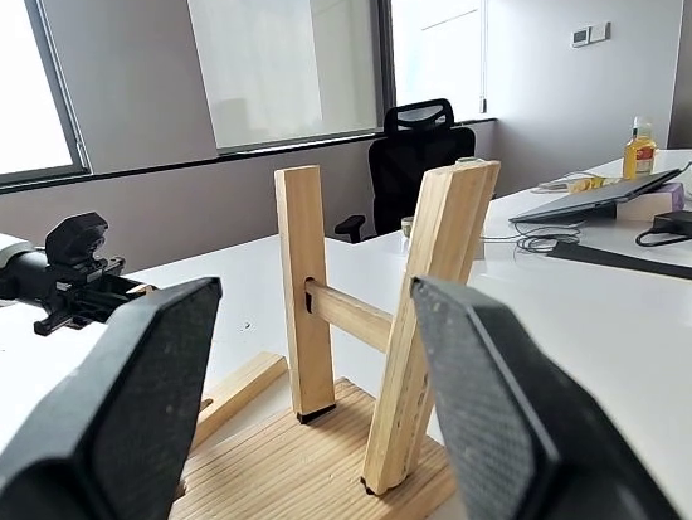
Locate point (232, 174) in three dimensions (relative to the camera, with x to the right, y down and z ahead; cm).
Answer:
(-46.7, -35.0, 154.5)

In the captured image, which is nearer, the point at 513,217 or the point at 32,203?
the point at 513,217

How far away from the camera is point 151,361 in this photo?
0.07 metres

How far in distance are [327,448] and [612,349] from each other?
0.32 meters

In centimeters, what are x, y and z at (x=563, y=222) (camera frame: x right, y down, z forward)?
(47.8, -8.3, 87.3)

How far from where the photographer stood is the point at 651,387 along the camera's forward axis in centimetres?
35.8

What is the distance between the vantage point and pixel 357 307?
10.72 inches

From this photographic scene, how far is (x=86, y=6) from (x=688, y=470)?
1716mm

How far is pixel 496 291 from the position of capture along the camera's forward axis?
585mm

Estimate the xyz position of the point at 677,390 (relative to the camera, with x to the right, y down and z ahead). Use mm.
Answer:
(292, 116, 349)

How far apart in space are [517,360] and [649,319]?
0.52 m

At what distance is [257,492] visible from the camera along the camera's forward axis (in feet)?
0.87

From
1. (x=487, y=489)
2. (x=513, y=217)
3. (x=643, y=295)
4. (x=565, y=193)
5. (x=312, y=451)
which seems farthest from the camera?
(x=565, y=193)

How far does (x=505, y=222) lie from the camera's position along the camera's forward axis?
3.069ft

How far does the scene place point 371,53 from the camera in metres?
2.03

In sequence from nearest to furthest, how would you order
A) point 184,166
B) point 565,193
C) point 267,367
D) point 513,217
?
point 267,367
point 513,217
point 565,193
point 184,166

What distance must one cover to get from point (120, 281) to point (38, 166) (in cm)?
134.6

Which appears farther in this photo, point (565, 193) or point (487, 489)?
point (565, 193)

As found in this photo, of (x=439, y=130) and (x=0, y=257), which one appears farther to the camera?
(x=439, y=130)

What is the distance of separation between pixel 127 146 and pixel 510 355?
5.110 ft

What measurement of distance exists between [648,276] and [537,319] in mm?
222

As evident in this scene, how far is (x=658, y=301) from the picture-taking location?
507 millimetres

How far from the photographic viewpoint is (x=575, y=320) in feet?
1.58
